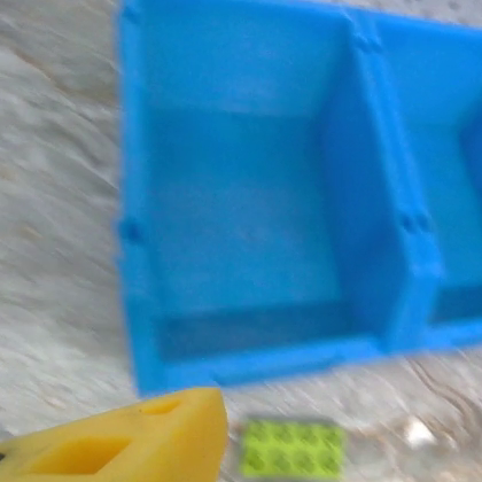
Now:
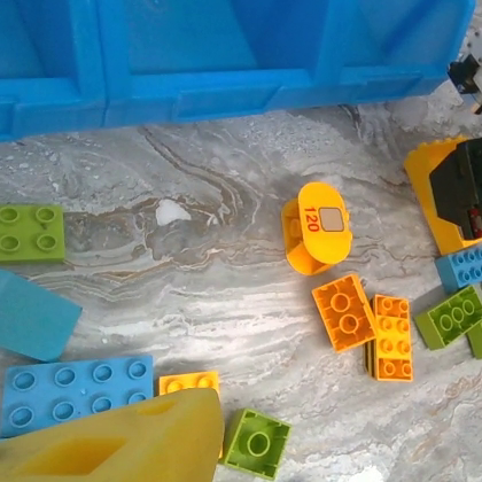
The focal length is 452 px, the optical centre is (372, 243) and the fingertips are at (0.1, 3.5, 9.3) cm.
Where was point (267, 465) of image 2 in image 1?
out of view
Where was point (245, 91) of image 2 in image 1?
out of view
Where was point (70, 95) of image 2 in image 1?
[376, 350]
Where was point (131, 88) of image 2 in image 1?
[422, 344]
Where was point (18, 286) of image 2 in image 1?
out of view
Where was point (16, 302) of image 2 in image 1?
out of view
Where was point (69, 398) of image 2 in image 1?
out of view
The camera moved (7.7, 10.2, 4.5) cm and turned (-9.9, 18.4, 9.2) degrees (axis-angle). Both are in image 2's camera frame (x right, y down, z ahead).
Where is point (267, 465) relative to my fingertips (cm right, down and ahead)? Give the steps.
Match in image 1: out of view, so can't triangulate
Depth by eye ≈ 26.1 cm
Right of the camera = (x - centre x) * depth / focal length = (267 - 372) * 26.1 / 452 = -6.1 cm
Down from the camera = (y - centre y) * depth / focal length = (465 - 243) * 26.1 / 452 = 12.8 cm
From the fingertips = (right, down, depth) - fingertips = (-6.1, 12.8, 26.1) - (0.1, 3.5, 9.3) = (-6.2, 9.3, 16.8) cm
Between the fingers? no
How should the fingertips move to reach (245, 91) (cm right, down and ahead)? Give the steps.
Match in image 1: out of view, so can't triangulate
Depth by eye ≈ 29.9 cm
Right of the camera ≈ -8.5 cm
Down from the camera ≈ -10.2 cm
From the fingertips = (right, down, depth) - fingertips = (-8.5, -10.2, 29.9) - (0.1, 3.5, 9.3) = (-8.6, -13.7, 20.6) cm
Between the fingers? no
